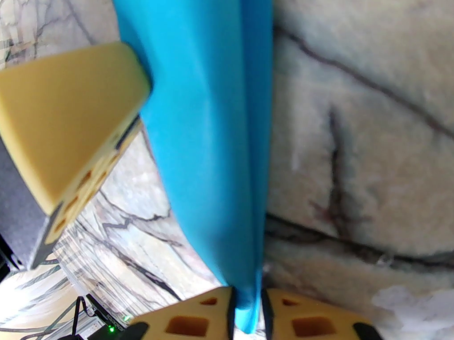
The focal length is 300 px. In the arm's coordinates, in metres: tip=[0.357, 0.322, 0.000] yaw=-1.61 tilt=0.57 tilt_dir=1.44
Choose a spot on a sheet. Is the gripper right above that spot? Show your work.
Sheet: at (197, 74)
Where the gripper would land: (261, 275)
Offset right in the image ≈ -0.010 m
Offset up in the image ≈ 0.067 m
Image right, in the arm's axes = (cos(yaw), sin(yaw)) = (cos(-1.61), sin(-1.61)) = (-0.039, -0.999)
Image up, in the arm's axes = (-sin(yaw), cos(yaw)) = (0.999, -0.039)
Move = offset right × image right + offset up × image up = -0.010 × (-0.039, -0.999) + 0.067 × (0.999, -0.039) = (0.067, 0.007) m
Target = tip + move = (0.357, 0.322) + (0.067, 0.007) = (0.424, 0.329) m
Length of the move = √(0.067² + 0.007²) = 0.067 m
Lined up (within 0.02 m)? 0.067 ≥ 0.02, so no
